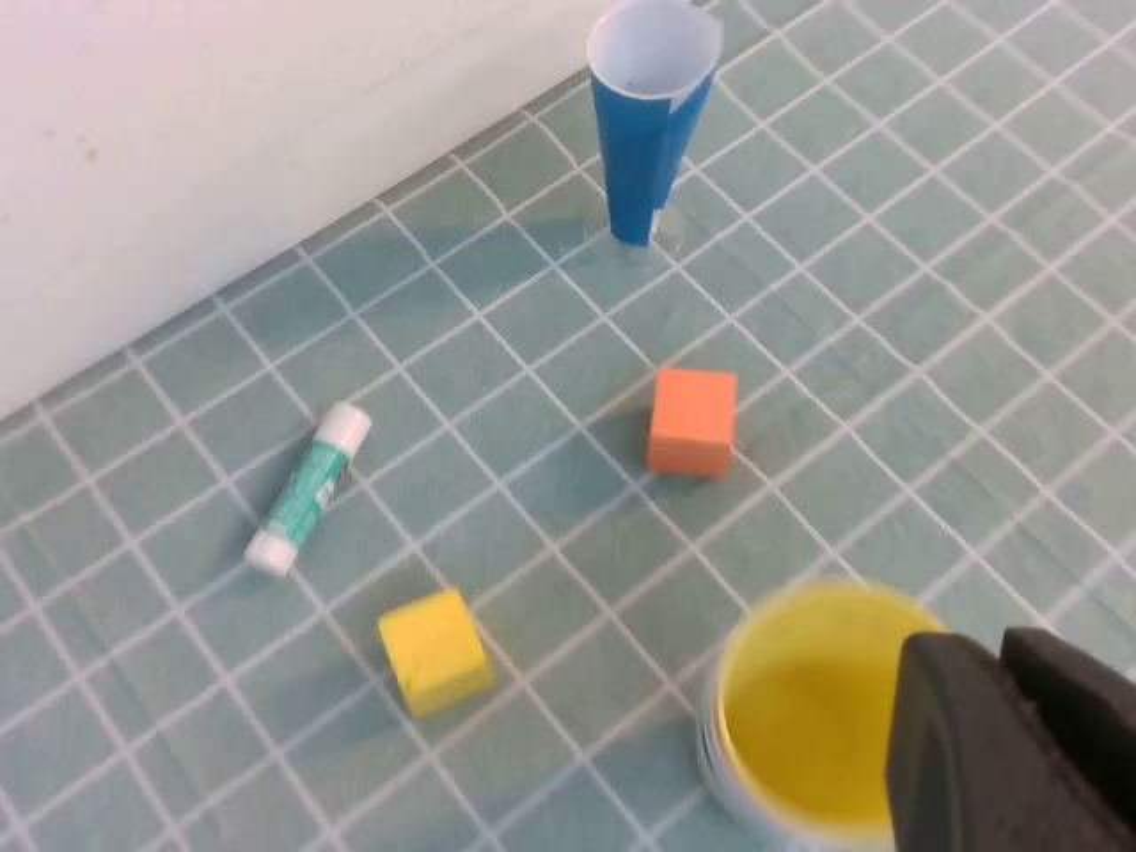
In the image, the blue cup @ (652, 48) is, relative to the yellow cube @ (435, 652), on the right.
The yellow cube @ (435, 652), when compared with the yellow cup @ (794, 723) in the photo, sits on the left.
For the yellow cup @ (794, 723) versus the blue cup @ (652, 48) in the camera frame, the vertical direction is down.
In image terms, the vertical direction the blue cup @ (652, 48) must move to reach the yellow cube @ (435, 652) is down.
